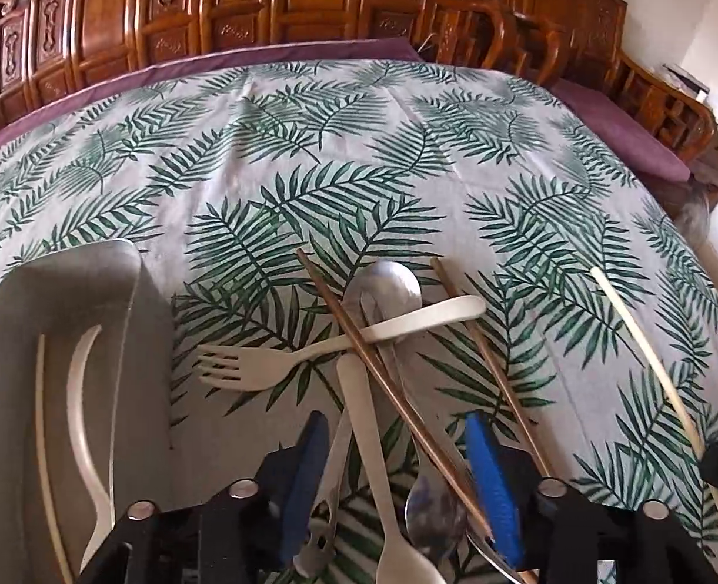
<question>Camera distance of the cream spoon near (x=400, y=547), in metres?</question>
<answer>About 0.127 metres.</answer>
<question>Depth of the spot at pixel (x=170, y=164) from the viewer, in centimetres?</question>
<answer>About 28.7 centimetres.</answer>
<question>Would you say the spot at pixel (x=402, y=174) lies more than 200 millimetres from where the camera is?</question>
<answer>Yes.</answer>
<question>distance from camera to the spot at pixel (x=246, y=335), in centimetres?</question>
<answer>About 19.0 centimetres.</answer>
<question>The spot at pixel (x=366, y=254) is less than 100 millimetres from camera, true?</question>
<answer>No.</answer>
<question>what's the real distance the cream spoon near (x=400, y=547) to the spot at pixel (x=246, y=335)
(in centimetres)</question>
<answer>About 13.1 centimetres.</answer>
